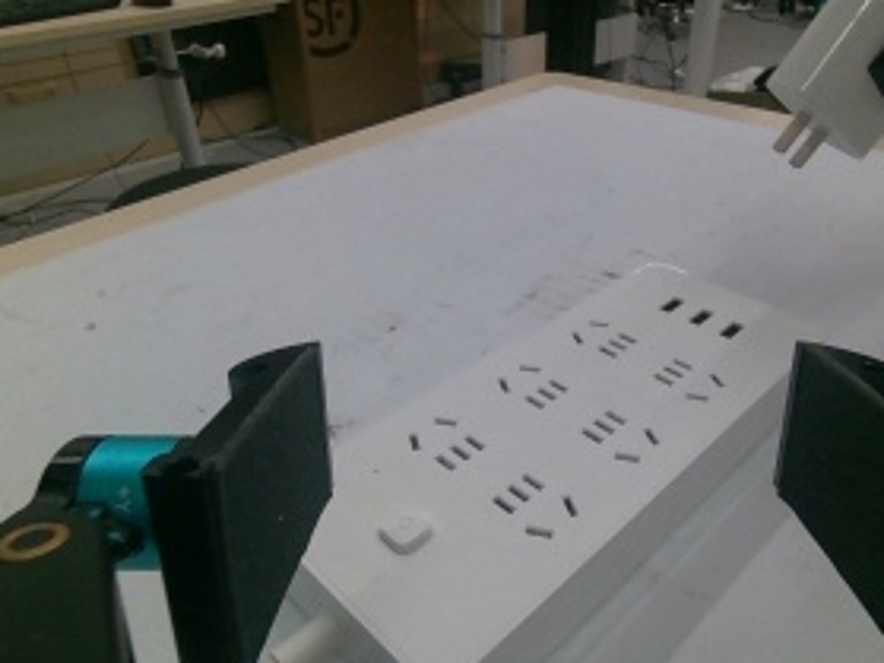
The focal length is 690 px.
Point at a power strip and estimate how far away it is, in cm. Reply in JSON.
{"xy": [514, 490], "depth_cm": 20.8}
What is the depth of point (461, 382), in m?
0.252
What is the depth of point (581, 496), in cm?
20.7
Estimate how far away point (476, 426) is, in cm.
23.1
